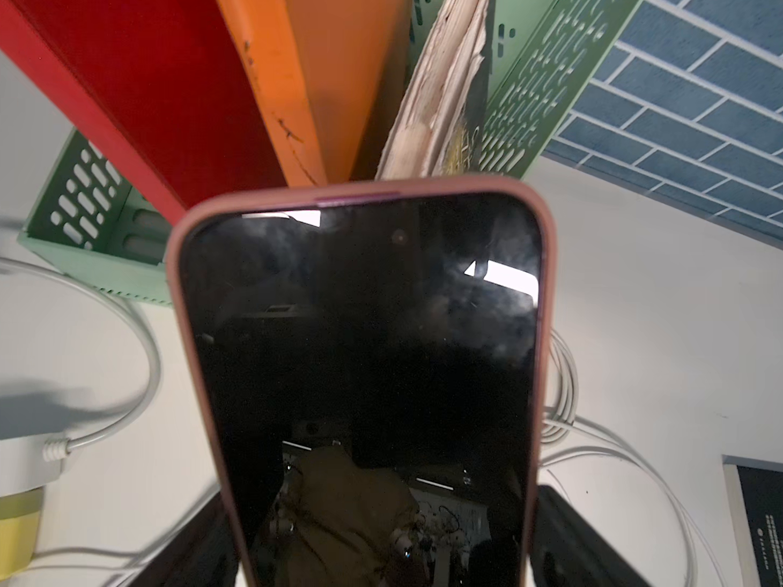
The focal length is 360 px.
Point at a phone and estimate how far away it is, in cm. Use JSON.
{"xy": [361, 299], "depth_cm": 7.0}
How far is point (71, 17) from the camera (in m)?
0.110
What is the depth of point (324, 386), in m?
0.075
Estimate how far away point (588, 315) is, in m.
0.427
